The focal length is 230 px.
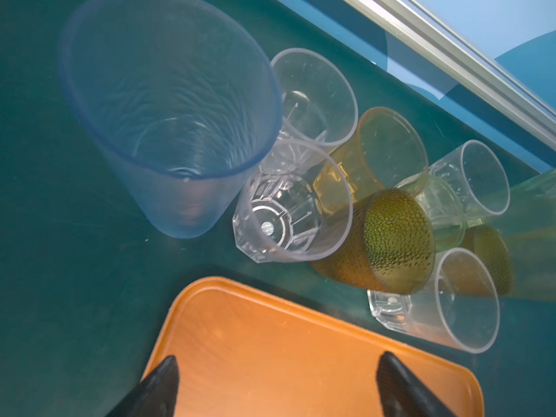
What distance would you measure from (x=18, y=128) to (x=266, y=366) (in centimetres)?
27.2

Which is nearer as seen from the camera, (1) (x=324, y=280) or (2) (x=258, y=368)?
(2) (x=258, y=368)

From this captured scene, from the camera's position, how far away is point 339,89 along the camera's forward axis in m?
0.221

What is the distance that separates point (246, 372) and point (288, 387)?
0.138ft

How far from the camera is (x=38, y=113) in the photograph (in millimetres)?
198

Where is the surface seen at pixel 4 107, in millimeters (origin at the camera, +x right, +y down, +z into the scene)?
(-215, -74, 191)

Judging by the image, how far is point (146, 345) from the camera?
175mm

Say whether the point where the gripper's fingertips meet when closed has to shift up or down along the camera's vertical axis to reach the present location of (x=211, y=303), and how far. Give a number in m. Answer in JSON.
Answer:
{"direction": "down", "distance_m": 0.019}

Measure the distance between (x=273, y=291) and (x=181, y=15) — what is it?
19.7 cm

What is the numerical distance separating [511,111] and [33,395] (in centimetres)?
63.5

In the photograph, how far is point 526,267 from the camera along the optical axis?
26.3 cm

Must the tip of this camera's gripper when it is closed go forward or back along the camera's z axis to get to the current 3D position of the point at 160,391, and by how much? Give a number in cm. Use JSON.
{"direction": "back", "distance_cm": 1.9}

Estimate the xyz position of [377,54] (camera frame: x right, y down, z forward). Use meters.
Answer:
(0.157, -0.224, 0.388)

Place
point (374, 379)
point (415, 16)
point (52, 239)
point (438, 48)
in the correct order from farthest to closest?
point (438, 48) > point (415, 16) > point (374, 379) > point (52, 239)

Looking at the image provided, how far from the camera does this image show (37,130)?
194mm

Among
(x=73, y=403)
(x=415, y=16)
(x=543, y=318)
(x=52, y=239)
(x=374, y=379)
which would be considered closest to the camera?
(x=73, y=403)

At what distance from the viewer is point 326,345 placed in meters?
0.225

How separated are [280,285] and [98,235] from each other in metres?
0.162

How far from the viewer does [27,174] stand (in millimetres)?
183

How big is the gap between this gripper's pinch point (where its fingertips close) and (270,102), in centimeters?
10.4

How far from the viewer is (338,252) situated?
0.602ft

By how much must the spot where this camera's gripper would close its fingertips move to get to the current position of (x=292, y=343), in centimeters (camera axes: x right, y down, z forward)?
(1.4, 6.1, 12.4)

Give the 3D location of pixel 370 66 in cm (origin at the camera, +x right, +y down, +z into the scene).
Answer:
(14.8, -21.0, 39.3)

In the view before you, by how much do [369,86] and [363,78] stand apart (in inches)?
0.59

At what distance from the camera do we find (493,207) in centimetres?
26.6

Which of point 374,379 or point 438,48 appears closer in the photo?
point 374,379

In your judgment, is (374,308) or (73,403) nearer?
(73,403)
